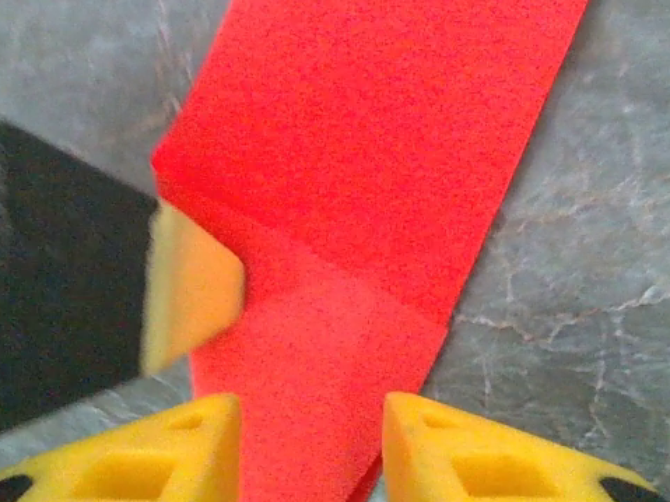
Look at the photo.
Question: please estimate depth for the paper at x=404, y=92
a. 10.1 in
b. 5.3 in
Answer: b

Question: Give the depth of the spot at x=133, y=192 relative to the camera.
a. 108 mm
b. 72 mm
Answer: a

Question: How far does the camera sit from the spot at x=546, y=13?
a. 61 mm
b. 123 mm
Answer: b

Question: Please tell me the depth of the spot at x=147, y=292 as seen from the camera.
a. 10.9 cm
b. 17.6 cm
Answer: a

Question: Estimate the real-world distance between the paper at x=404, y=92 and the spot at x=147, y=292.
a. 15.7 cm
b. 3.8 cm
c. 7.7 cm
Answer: c

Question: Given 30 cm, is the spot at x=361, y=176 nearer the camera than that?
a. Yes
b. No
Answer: a

